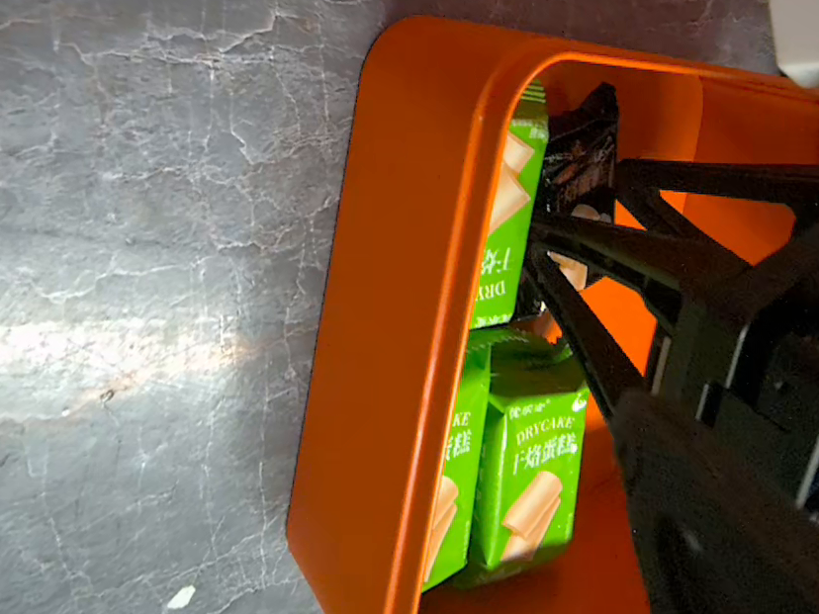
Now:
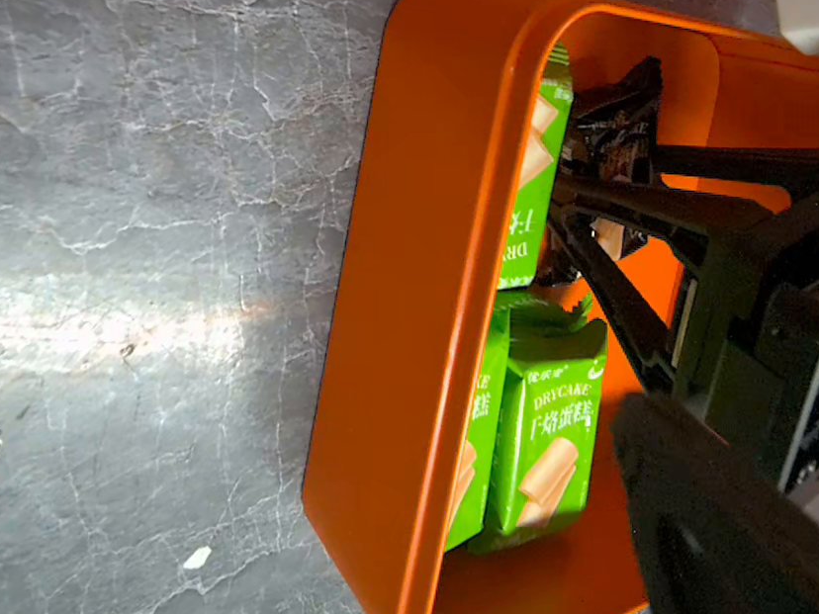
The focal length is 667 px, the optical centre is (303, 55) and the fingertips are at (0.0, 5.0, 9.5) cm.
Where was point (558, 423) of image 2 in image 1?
[542, 457]
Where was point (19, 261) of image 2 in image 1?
out of view
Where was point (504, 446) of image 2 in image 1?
[487, 481]
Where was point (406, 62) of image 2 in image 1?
[382, 103]
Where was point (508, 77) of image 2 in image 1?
[478, 125]
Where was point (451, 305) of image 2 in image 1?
[425, 348]
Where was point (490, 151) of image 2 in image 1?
[461, 194]
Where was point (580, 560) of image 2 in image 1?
[568, 595]
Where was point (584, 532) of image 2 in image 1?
[571, 565]
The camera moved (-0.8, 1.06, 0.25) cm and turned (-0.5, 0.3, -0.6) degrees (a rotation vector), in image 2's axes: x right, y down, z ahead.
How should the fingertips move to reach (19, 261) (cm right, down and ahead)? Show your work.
In image 1: out of view, so can't triangulate
Depth ≈ 16.7 cm
Right of the camera ≈ -7.1 cm
Down from the camera ≈ 4.8 cm
Offset = (right, down, depth) − fingertips = (-7.1, 4.8, 16.7) − (0.0, 5.0, 9.5) = (-7.1, -0.2, 7.2) cm
If I closed now, would that point be between the fingertips? no
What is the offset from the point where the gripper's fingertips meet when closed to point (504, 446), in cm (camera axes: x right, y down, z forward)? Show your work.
In image 1: (487, 481)
Lens distortion: small
With the camera's turn undone = (487, 481) rotated by (0.5, -0.3, 0.6) degrees = (478, 474)
Parallax in y = 474 − 446 = 28 px
Pixels from centre = 474 − 55 = 419 px
Depth = (focal length × move down − pixels from centre × move ahead) ÷ parallax = (667 × 1.06 − 419 × 0.25) ÷ 28 = (707.02 − 104.75) ÷ 28 = 602.27 ÷ 28 = 21.5 cm
Right of the camera ≈ 6.5 cm
Down from the camera ≈ 11.8 cm
Offset = (right, down, depth) − fingertips = (6.5, 11.8, 21.5) − (0.0, 5.0, 9.5) = (6.5, 6.8, 12.0) cm
If I closed now, would that point be between the fingertips? no
